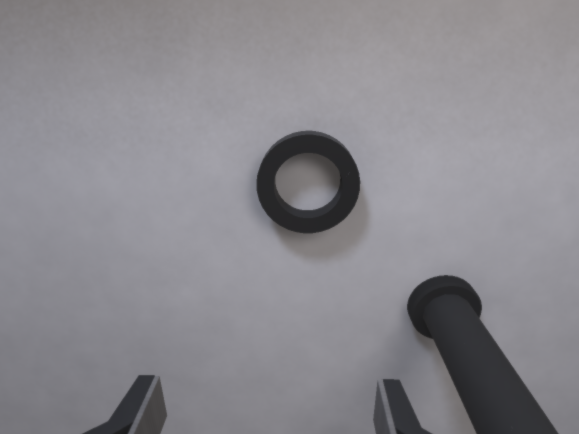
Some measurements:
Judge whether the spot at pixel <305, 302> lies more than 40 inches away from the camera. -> No
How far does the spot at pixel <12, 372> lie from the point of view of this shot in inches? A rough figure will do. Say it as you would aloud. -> Twenty-two inches
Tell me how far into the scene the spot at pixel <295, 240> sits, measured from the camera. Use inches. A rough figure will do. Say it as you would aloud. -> Eighteen inches
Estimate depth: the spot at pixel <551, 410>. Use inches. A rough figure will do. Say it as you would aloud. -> Twenty-two inches
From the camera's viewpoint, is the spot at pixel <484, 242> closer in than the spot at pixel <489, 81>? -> No
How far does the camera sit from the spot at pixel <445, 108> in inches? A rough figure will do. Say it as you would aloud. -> Fifteen inches
